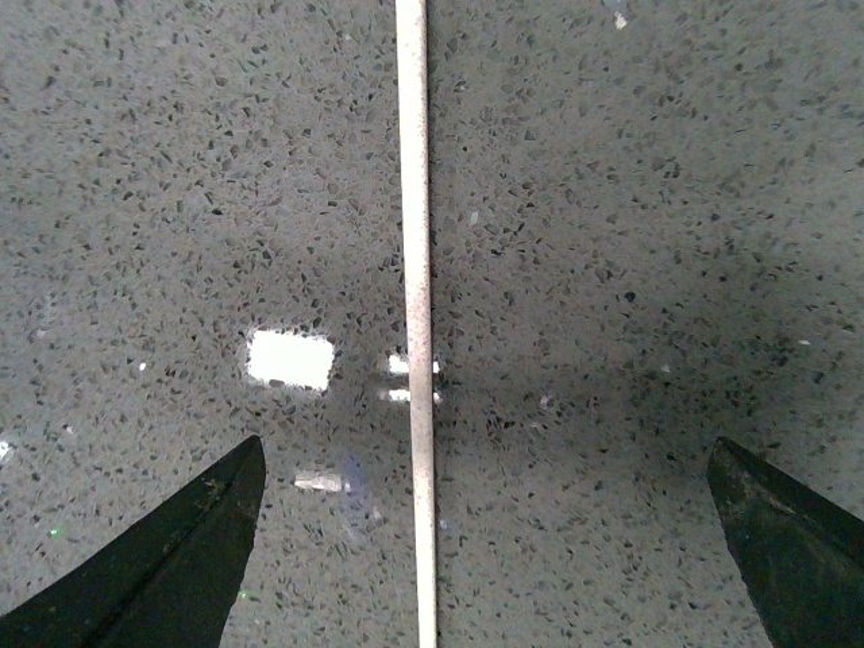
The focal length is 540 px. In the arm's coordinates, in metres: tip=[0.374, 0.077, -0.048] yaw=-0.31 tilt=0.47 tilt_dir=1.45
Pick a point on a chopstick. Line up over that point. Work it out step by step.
Chopstick: pixel (416, 326)
Where the gripper would land: (477, 401)
Gap right in the image ~ -0.016 m
Gap up in the image ~ 0.021 m
Image right, in the arm's axes = (cos(yaw), sin(yaw)) = (cos(-0.31), sin(-0.31)) = (0.952, -0.305)
Image up, in the arm's axes = (-sin(yaw), cos(yaw)) = (0.305, 0.952)
Move = gap right * image right + gap up * image up = -0.016 * (0.952, -0.305) + 0.021 * (0.305, 0.952) = (-0.009, 0.025) m
Goal = tip + move = (0.374, 0.077) + (-0.009, 0.025) = (0.365, 0.102) m
Distance to move = sqrt((-0.009)**2 + 0.025**2) = 0.027 m
Already lined up (within 0.02 m)? 0.027 >= 0.02, so no
